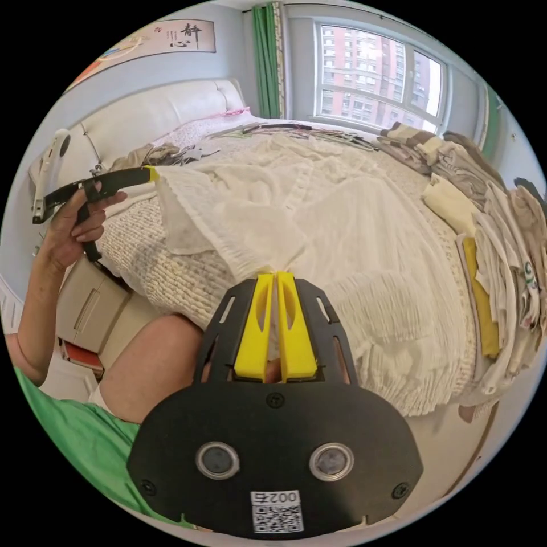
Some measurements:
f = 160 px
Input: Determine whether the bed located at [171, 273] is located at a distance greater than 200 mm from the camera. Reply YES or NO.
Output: YES.
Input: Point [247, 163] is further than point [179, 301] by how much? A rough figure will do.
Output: About 171 mm.
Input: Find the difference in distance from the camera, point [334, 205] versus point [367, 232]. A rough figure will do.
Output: About 42 mm.
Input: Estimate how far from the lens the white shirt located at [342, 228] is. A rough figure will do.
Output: About 261 mm.
